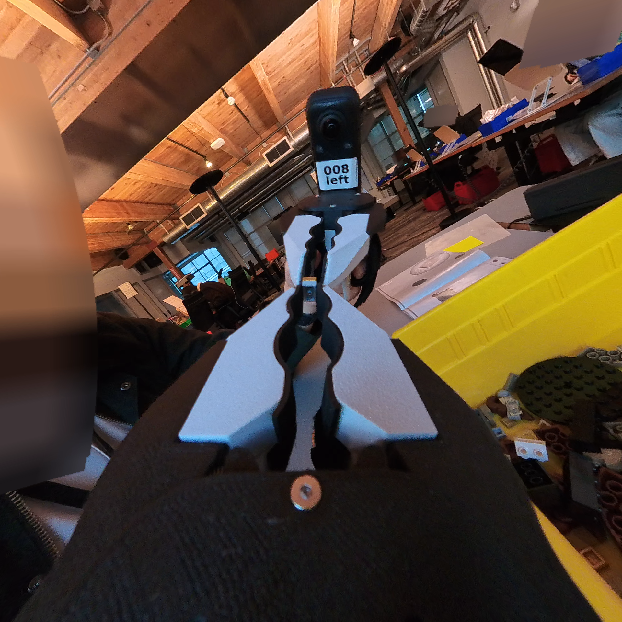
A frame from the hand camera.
**hey which is further back, the open instruction booklet @ (437, 279) or point (506, 295)**
The open instruction booklet @ (437, 279)

**Is the distance from the camera to point (137, 33) greater than the distance to point (377, 213)? (Y/N)**
Y

**Which object has the greater depth, point (458, 273) or point (201, 542)?**
Point (458, 273)

**For my depth test, please say which of point (134, 12) and point (365, 313) is the farther object.**
Point (134, 12)

